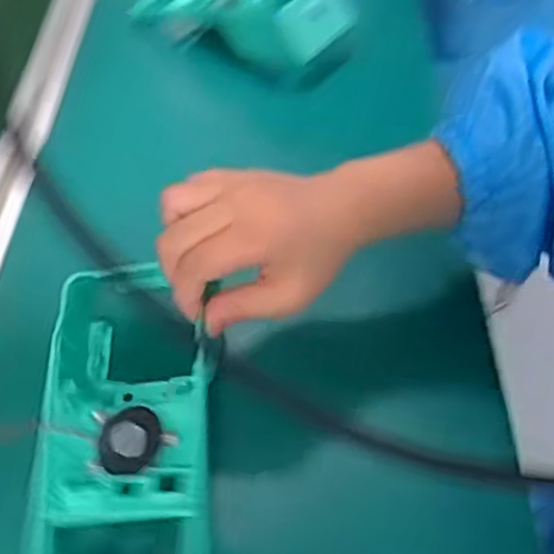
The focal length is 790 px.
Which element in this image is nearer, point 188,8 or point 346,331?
point 346,331

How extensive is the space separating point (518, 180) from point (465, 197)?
0.088 feet

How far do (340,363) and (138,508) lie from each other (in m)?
0.15

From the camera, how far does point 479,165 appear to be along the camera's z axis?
408 millimetres

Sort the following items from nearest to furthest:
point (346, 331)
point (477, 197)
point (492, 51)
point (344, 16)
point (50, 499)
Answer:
point (50, 499) → point (477, 197) → point (346, 331) → point (344, 16) → point (492, 51)

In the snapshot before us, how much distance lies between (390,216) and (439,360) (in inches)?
4.03

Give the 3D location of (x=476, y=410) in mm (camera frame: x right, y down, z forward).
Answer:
(110, 74, 451)

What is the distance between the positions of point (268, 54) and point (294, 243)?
0.976 feet

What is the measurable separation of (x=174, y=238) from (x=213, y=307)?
40mm

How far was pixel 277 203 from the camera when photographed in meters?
0.39

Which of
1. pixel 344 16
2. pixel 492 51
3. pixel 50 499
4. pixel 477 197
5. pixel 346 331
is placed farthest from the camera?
pixel 492 51

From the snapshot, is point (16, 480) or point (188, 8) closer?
point (16, 480)

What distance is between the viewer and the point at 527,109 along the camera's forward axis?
0.40 m

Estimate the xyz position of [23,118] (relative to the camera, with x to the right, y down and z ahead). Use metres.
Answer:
(-0.202, -0.127, 0.609)

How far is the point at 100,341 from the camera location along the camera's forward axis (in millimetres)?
445

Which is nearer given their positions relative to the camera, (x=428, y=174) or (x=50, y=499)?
(x=50, y=499)

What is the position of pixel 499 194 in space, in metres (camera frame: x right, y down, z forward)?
(0.112, -0.042, 0.407)

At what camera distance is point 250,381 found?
1.462 feet

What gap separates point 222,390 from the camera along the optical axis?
44.2 centimetres

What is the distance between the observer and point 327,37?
63.0cm

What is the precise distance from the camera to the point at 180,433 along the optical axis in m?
0.38

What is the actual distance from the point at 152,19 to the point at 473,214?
1.250 feet

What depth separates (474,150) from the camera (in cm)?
40.9
